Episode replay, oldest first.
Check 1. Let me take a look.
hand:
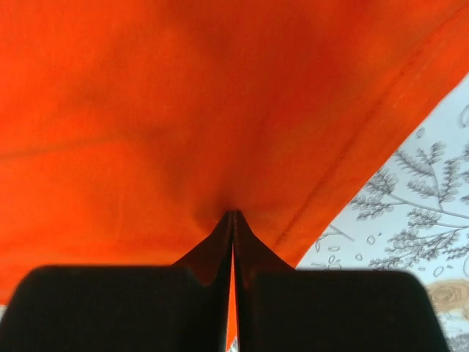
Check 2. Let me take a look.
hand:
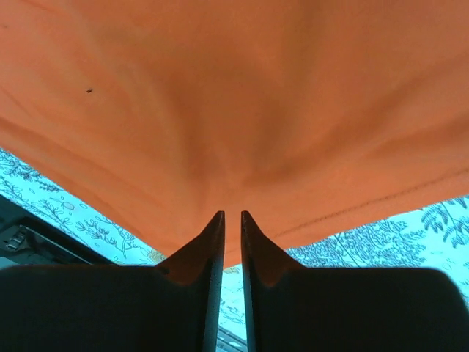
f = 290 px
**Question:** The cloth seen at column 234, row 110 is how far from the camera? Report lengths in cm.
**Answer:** 14.0 cm.

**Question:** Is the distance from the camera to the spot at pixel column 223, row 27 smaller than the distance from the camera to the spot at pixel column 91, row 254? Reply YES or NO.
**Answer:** YES.

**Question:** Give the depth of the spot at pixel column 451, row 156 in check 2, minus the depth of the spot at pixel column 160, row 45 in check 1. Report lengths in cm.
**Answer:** 3.6 cm.

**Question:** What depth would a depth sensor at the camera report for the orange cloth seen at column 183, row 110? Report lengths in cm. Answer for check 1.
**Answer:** 11.6 cm.

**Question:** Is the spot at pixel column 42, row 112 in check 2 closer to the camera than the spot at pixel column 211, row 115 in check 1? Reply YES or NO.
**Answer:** NO.

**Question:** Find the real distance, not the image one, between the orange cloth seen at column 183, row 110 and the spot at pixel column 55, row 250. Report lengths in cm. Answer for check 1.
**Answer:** 11.5 cm.

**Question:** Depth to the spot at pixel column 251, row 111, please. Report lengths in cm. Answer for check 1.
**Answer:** 11.6 cm.

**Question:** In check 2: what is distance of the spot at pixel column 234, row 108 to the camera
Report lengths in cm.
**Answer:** 13.9 cm.

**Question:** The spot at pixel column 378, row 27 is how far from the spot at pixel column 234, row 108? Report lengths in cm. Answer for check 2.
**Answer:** 6.7 cm.

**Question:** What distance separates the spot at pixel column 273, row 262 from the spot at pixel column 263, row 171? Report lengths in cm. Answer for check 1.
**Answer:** 5.7 cm.

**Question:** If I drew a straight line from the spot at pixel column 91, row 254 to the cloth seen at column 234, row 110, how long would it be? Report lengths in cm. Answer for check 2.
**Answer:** 23.5 cm.

